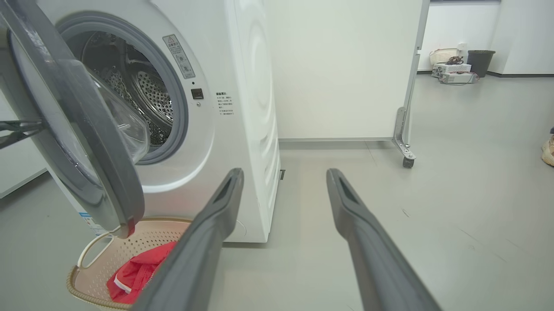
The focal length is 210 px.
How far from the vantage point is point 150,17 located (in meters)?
0.351

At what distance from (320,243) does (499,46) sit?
4070 mm

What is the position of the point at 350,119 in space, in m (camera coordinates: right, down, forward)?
(0.370, -0.263, 1.052)

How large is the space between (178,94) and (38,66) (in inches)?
9.69

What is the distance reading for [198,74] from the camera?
40.3 centimetres

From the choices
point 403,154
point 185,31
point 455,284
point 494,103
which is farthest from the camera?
point 494,103

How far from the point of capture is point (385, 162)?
101.1 centimetres

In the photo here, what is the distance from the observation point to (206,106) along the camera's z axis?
435 mm

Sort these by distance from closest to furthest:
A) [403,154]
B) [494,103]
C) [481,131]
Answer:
[403,154] → [481,131] → [494,103]

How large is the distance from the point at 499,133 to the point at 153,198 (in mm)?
1706

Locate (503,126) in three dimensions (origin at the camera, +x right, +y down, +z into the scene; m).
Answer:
(1.363, -0.273, 1.205)

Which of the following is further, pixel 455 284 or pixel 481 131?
pixel 481 131

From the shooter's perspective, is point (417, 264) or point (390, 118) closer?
point (417, 264)

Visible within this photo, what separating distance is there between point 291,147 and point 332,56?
51.7 centimetres

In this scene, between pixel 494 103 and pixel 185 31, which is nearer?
pixel 185 31

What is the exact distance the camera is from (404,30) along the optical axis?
2.693ft

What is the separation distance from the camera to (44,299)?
0.538 meters

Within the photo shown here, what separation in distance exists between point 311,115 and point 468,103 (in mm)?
1524

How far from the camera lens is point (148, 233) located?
1.934ft

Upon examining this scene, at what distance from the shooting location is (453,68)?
103.81 inches

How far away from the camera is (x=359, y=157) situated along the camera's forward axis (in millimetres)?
1077

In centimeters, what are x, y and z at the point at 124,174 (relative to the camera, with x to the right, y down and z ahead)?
(-18.8, 0.3, 26.3)

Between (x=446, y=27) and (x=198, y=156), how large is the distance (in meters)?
4.132
